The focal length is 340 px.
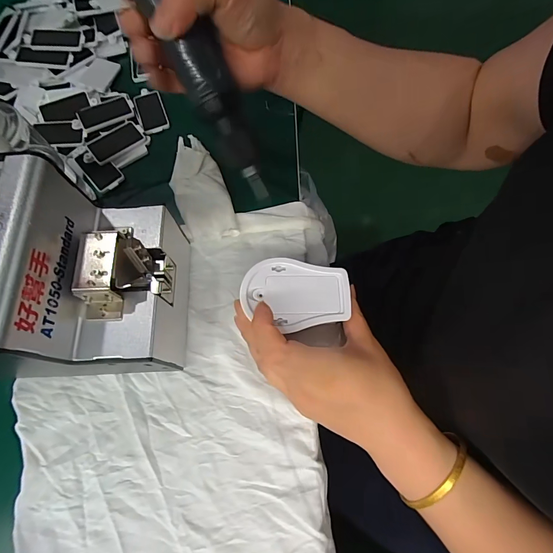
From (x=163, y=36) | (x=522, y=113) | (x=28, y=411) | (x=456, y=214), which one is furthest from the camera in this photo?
(x=456, y=214)

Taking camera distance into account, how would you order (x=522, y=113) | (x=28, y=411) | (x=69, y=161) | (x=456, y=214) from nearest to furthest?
1. (x=522, y=113)
2. (x=28, y=411)
3. (x=69, y=161)
4. (x=456, y=214)

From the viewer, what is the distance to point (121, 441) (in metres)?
0.29

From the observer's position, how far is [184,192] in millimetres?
354

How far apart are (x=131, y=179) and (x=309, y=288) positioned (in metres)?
0.25

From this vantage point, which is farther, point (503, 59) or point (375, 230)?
point (375, 230)

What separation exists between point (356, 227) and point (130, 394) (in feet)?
3.13

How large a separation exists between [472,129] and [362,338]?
21.9cm

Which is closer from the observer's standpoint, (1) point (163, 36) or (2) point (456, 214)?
(1) point (163, 36)

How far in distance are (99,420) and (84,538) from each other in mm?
85

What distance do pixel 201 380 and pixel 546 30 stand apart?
37.8cm

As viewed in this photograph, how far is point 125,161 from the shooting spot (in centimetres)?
38.4

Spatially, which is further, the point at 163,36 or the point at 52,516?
the point at 52,516

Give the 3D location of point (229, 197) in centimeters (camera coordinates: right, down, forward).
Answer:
(-4.9, -8.1, 34.8)

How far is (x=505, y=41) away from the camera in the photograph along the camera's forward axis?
2.11m

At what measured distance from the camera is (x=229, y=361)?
30.5 centimetres

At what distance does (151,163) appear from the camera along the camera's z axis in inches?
15.41

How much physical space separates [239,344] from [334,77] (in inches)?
9.70

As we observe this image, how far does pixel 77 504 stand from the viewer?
0.896 ft

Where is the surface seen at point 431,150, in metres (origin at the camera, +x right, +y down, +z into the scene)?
(0.154, -0.125, 0.336)

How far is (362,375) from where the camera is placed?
24.1 cm

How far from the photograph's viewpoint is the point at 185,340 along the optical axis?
12.44 inches

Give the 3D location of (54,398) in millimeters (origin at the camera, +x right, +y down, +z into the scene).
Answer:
(-197, 108, 300)
